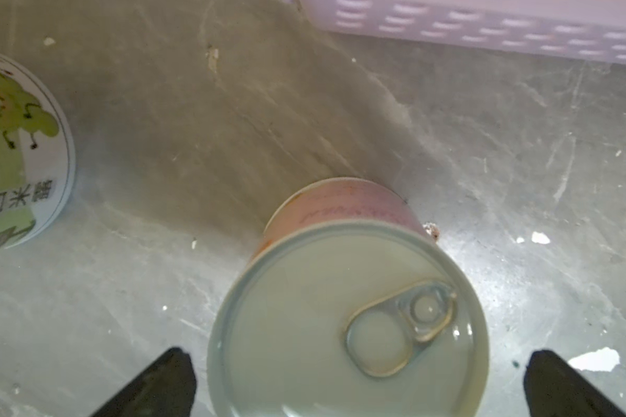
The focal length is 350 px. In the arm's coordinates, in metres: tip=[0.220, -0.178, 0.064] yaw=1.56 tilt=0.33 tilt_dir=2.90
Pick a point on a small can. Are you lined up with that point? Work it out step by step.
Small can: pixel (349, 344)
Going straight down, the gripper lands at: (352, 363)
Offset right in the image ≈ -0.001 m
Offset up in the image ≈ 0.006 m
Image right, in the arm's axes = (cos(yaw), sin(yaw)) = (cos(1.56), sin(1.56)) = (0.011, 1.000)
Image up, in the arm's axes = (-sin(yaw), cos(yaw)) = (-1.000, 0.011)
Move = offset right * image right + offset up * image up = -0.001 * (0.011, 1.000) + 0.006 * (-1.000, 0.011) = (-0.006, -0.001) m
New position = tip + move = (0.220, -0.178) + (-0.006, -0.001) = (0.214, -0.179) m
Distance to move = sqrt((-0.006)^2 + (-0.001)^2) = 0.006 m
Lined up (within 0.02 m)? 0.006 < 0.02, so yes
